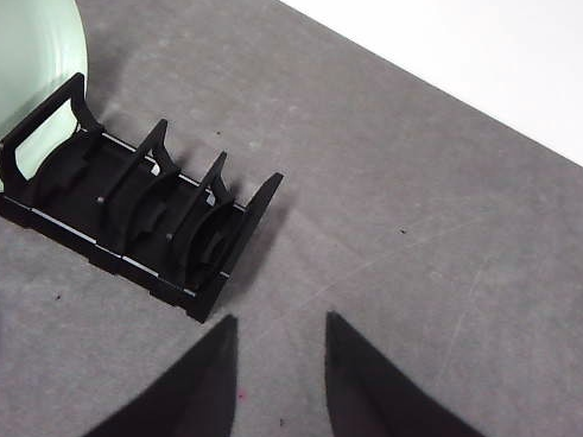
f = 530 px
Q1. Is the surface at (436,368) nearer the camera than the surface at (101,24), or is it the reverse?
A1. The surface at (436,368)

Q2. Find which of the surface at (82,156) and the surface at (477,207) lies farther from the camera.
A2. The surface at (477,207)

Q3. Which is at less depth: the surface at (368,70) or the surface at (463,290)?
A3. The surface at (463,290)

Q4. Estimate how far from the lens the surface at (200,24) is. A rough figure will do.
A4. 656 mm

